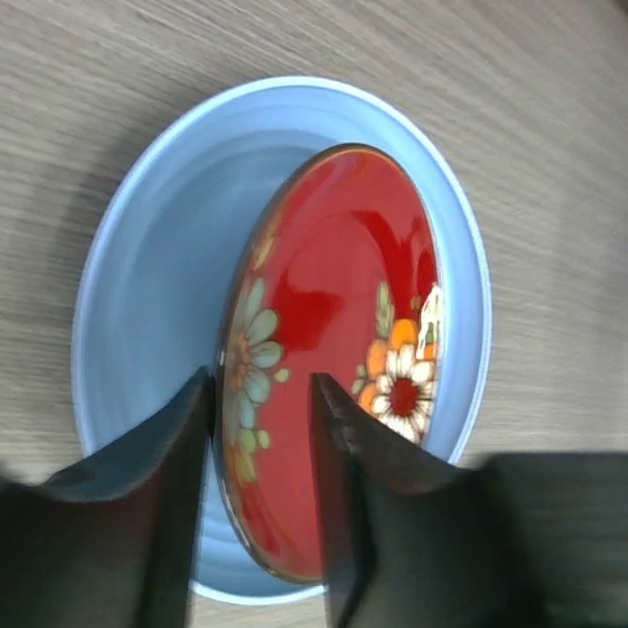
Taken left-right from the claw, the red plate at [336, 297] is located 26 mm to the right.
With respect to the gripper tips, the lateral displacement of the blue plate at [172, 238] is 33 mm to the left.
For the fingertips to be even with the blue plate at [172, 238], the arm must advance 55 mm.
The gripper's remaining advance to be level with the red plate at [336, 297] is 47 mm.
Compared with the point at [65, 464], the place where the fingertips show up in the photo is higher.
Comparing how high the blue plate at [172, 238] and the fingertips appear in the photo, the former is higher.
